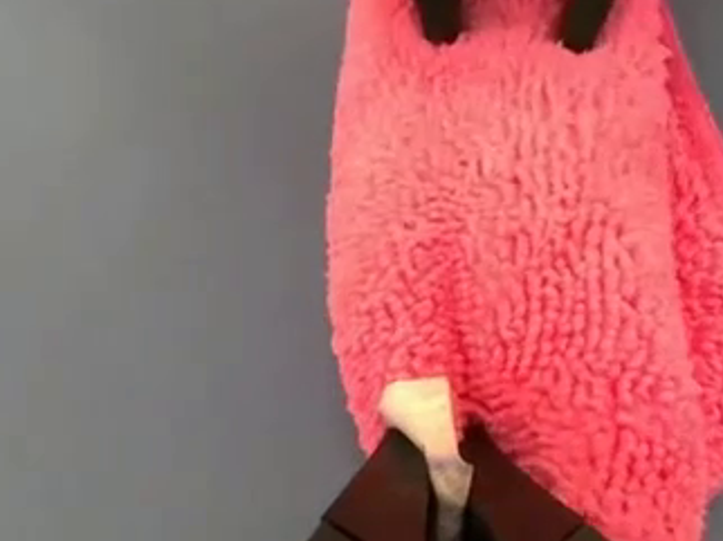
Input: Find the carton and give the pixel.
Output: Not in the image.
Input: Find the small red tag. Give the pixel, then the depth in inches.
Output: Not found.
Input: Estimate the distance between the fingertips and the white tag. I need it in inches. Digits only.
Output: 0.4
